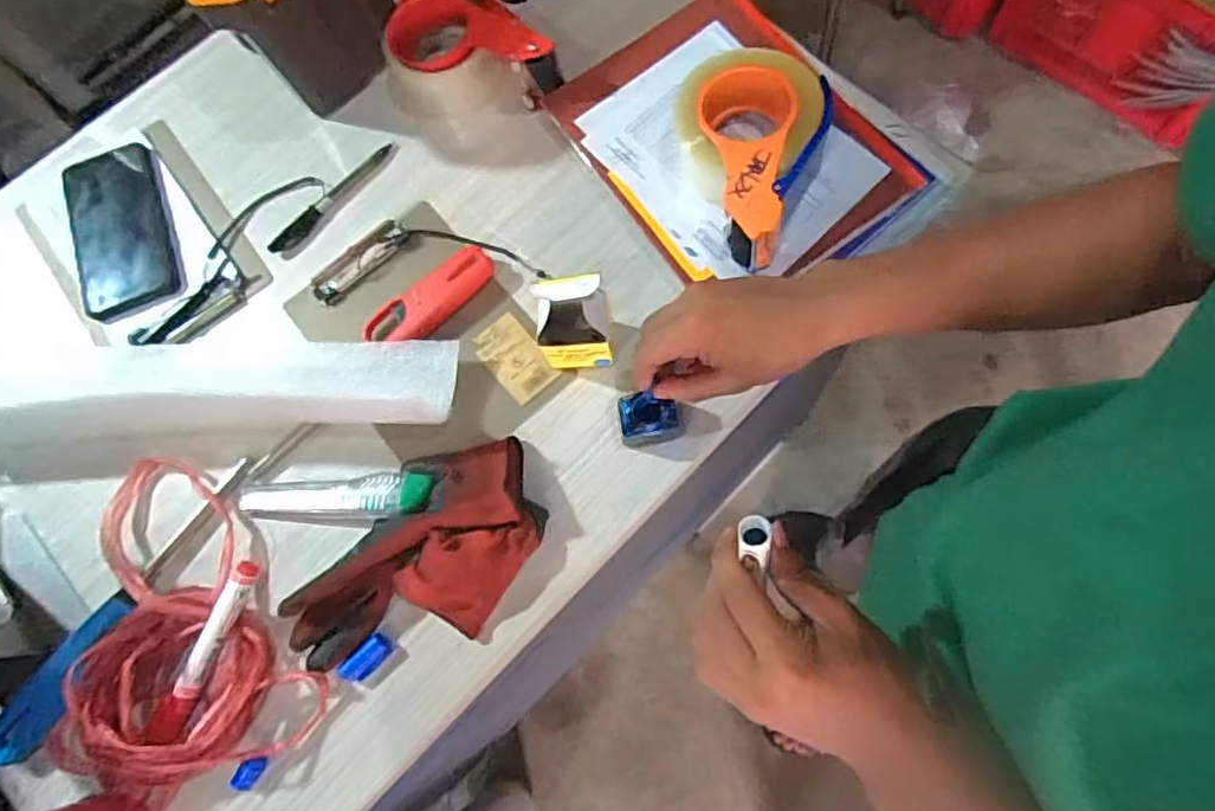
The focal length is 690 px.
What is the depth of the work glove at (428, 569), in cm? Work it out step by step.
Edges: (523, 448), (309, 670)
Real size parallel to the image plane: about 23.1 cm
Size in the image = sqrt((523 - 309)^2 + (670 - 448)^2) = 308 px
Distance = focal length * real size / size in the image = 690 * 23.1 / 308 = 51.8 cm
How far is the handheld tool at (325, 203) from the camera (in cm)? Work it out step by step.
Edges: (275, 255), (389, 143)
Real size parallel to the image plane: about 14.7 cm
Size in the image = sqrt((389 - 275)^2 + (255 - 143)^2) = 160 px
Distance = focal length * real size / size in the image = 690 * 14.7 / 160 = 63.4 cm
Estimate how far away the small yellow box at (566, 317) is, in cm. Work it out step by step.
Edges: (566, 277), (577, 372)
Real size parallel to the image plane: about 7.5 cm
Size in the image = sqrt((577 - 566)^2 + (372 - 277)^2) = 96 px
Distance = focal length * real size / size in the image = 690 * 7.5 / 96 = 53.9 cm
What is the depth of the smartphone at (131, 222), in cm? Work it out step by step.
Edges: (106, 151), (138, 312)
Real size parallel to the image plane: about 15.0 cm
Size in the image = sqrt((138 - 106)^2 + (312 - 151)^2) = 164 px
Distance = focal length * real size / size in the image = 690 * 15.0 / 164 = 63.1 cm
